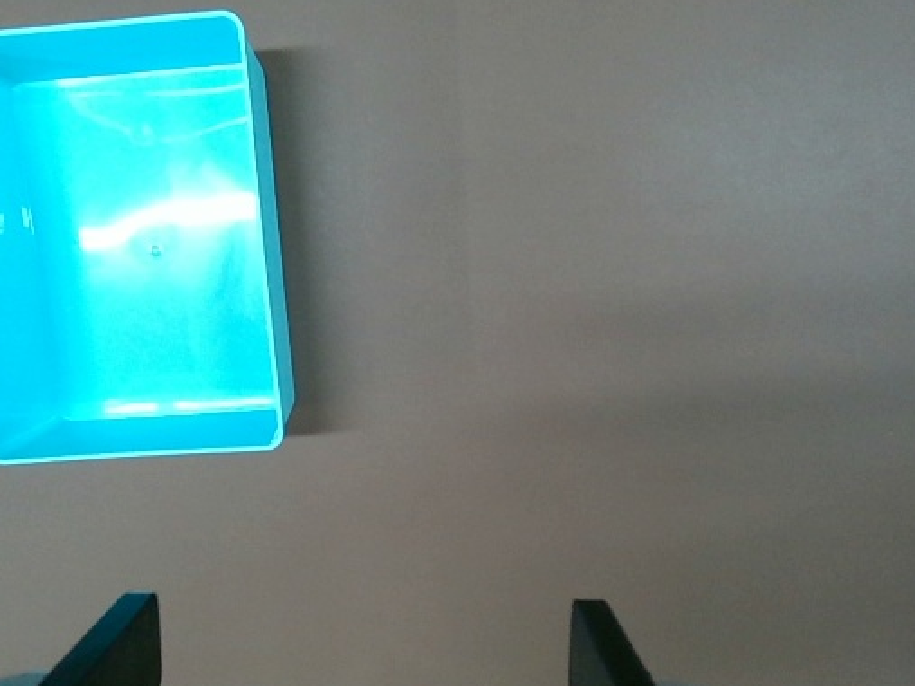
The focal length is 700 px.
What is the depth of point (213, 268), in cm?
62.0
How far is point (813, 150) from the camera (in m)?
0.590
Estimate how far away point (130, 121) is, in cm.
59.9
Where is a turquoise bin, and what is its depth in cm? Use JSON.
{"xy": [101, 150], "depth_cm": 60.4}
